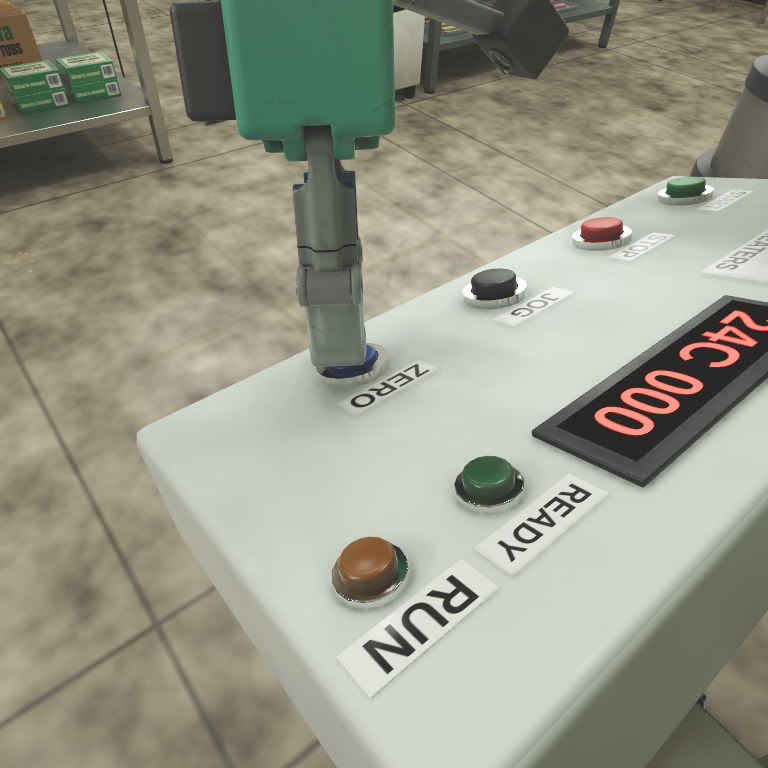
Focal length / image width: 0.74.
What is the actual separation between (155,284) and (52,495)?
67.7 cm

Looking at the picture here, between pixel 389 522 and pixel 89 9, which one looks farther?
pixel 89 9

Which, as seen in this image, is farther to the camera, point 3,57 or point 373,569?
point 3,57

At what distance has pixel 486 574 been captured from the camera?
0.152 metres

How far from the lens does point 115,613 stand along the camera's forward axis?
0.953 m

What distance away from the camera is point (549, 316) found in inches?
10.94

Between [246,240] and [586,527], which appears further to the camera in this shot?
[246,240]

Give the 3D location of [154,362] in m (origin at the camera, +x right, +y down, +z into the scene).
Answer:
(-0.545, -0.051, 1.364)

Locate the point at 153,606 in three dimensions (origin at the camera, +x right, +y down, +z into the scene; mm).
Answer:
(-387, 373, 963)

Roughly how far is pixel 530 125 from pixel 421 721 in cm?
267.1

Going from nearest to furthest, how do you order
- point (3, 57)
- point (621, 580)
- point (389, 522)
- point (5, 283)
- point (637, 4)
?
point (621, 580) < point (389, 522) < point (5, 283) < point (3, 57) < point (637, 4)

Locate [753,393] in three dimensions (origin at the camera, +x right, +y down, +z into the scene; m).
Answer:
(0.127, 0.003, 0.198)

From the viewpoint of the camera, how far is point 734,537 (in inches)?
6.00

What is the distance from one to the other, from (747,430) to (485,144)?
7.676ft

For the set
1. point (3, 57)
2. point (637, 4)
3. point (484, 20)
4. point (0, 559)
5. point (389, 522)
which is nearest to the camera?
point (389, 522)

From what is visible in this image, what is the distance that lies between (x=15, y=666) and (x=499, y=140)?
89.44 inches

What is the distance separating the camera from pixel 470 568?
0.507 feet

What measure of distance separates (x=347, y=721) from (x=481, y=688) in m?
0.031

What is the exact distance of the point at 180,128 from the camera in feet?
7.479

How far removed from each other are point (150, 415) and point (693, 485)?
1.239 meters

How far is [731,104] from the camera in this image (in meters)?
2.714

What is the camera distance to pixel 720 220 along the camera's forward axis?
1.141ft

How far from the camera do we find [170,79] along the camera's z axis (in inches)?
104.11
